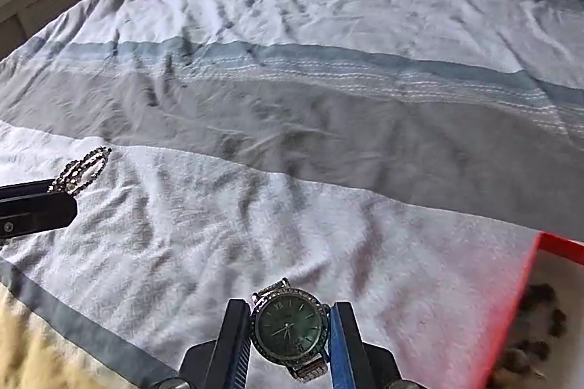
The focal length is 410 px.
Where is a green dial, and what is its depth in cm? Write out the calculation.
Position in the image: (288, 323)
Opposite edges: (267, 349), (312, 304)
Size in pixels = √((312 - 267)² + (349 - 304)²) = 64 px
Physical size ≈ 1.8 cm
Distance from the camera = focal length · physical size / size in pixels = 410 · 1.8 / 64 = 11.5 cm
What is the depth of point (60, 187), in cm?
18.9
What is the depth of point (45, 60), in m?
0.695
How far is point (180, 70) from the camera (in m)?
0.529
